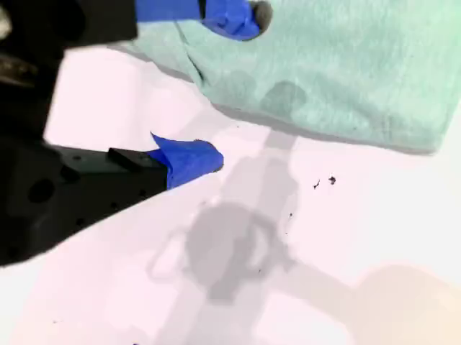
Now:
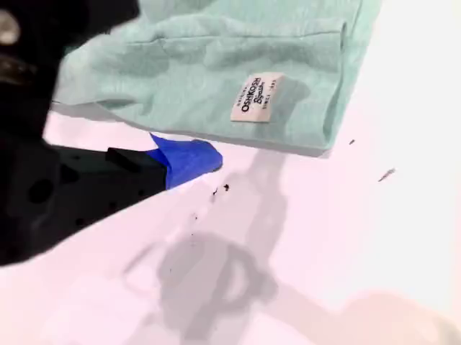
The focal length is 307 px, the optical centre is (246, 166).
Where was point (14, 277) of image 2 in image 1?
[84, 274]
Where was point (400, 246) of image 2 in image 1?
out of view
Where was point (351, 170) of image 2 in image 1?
out of view
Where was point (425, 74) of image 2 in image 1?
out of view
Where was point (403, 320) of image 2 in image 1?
out of view
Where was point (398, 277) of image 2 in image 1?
out of view
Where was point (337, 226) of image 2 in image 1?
out of view
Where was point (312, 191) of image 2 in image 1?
out of view
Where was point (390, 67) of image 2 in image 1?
out of view
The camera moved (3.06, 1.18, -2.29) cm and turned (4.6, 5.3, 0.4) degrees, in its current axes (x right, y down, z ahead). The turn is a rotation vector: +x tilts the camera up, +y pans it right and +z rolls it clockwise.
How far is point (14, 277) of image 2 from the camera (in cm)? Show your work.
Same point in image 1: (84, 274)
Lens distortion: too large to triangulate
Estimated depth ≈ 20.4 cm
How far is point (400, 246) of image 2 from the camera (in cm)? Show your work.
Same point in image 1: out of view, so can't triangulate
Estimated depth ≈ 10.6 cm
